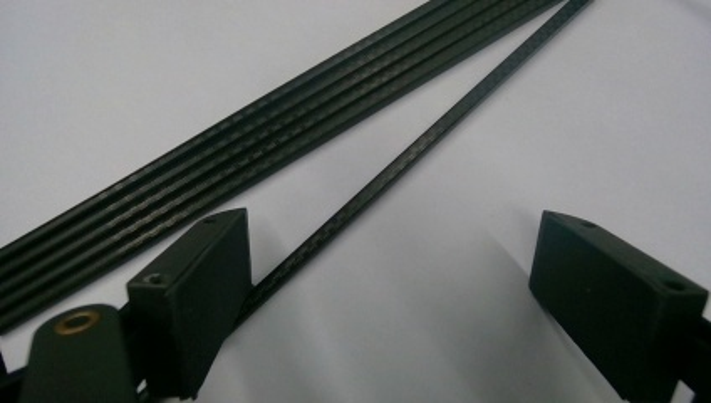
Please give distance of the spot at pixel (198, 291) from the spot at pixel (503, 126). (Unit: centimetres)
10.9 centimetres
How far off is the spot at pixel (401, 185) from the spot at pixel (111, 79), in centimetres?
11.4 centimetres
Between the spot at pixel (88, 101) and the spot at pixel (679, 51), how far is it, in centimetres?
22.5 centimetres
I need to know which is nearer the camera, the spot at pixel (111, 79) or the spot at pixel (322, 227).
the spot at pixel (322, 227)
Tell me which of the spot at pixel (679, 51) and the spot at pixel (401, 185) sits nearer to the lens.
the spot at pixel (401, 185)
